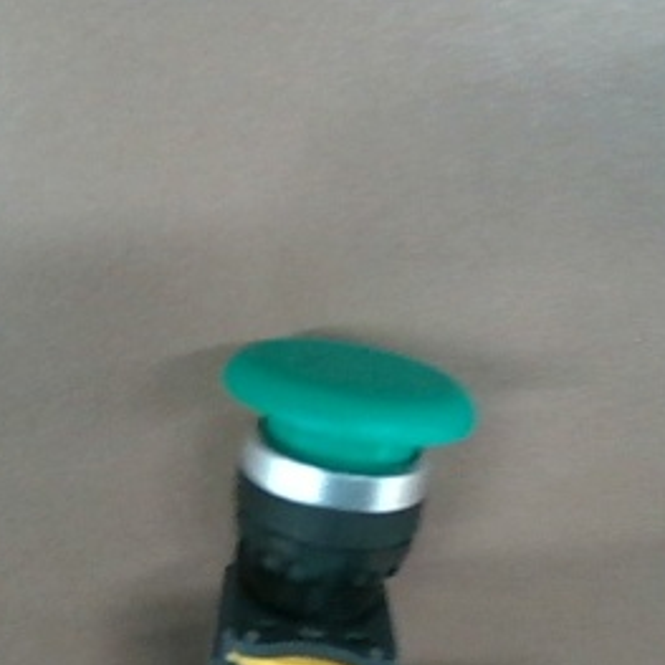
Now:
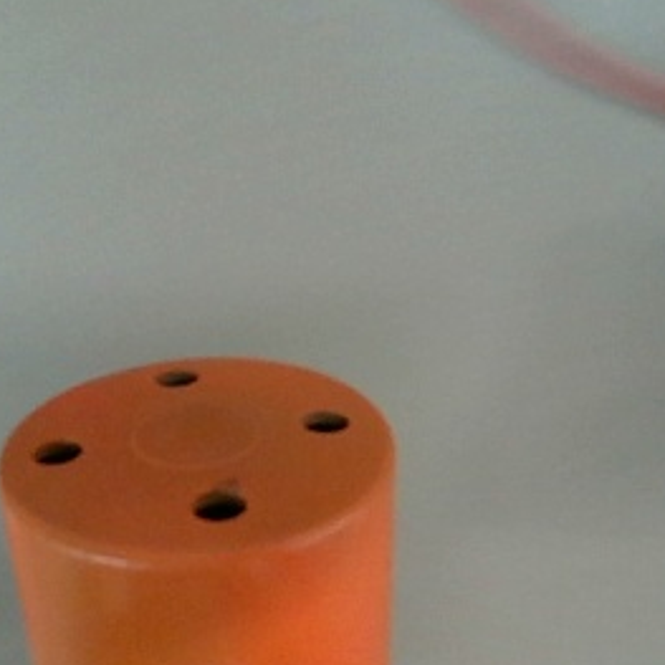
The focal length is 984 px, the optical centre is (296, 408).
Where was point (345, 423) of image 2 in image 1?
moved
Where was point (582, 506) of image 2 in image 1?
out of view
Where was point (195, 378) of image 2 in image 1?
moved
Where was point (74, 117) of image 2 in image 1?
[621, 182]
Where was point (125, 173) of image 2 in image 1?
out of view
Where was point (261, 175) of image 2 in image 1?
out of view
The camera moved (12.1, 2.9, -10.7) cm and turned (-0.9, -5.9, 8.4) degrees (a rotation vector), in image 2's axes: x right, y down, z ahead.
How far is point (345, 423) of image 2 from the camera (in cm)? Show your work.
Same point in image 1: it moved, so can't triangulate
Depth by eye ~ 11.1 cm
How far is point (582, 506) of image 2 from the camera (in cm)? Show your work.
Same point in image 1: out of view, so can't triangulate
Depth by eye ~ 28.2 cm
